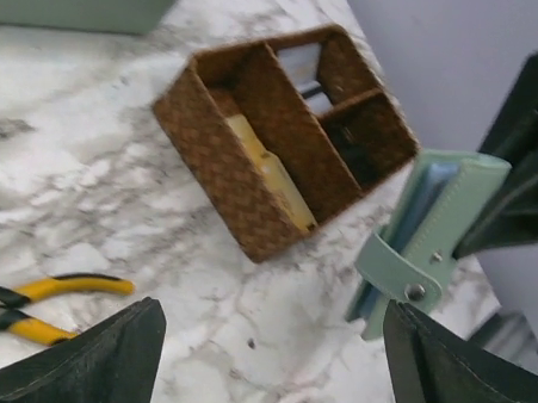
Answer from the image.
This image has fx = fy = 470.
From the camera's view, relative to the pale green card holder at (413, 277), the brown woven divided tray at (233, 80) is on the left.
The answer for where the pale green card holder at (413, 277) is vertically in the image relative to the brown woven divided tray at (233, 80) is down.
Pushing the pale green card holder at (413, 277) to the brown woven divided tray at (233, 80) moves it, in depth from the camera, farther
